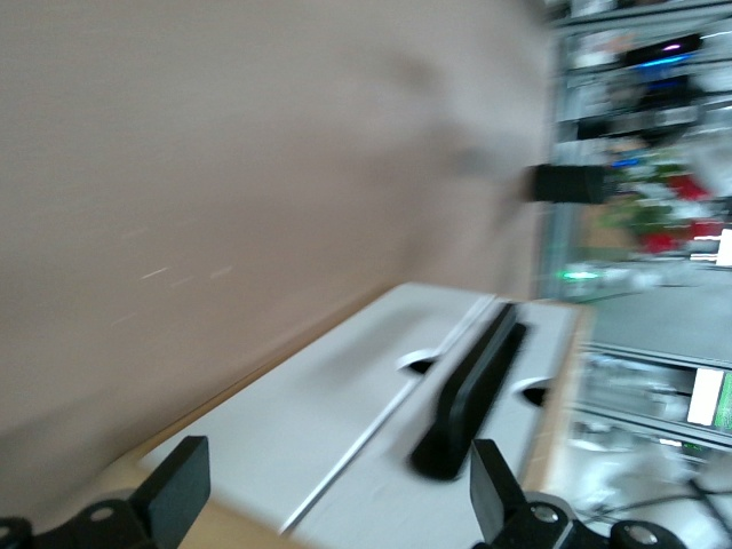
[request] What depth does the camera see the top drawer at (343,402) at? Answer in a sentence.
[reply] The photo places the top drawer at (343,402) at a depth of 292 mm.
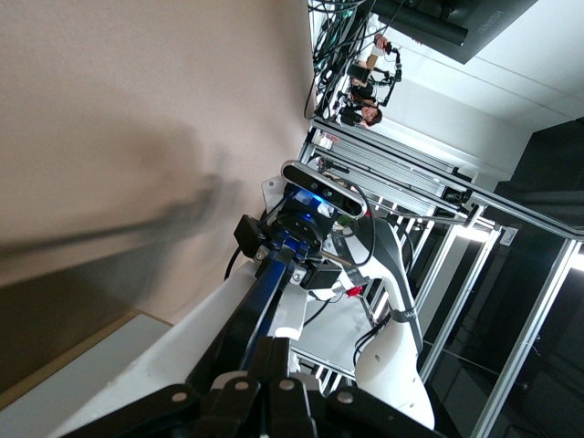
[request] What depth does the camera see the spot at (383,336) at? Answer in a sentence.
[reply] The photo places the spot at (383,336) at a depth of 640 mm.
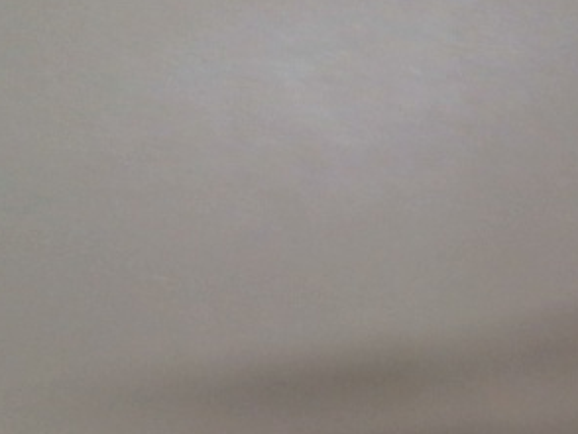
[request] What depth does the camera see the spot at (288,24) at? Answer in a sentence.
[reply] The photo places the spot at (288,24) at a depth of 424 mm.
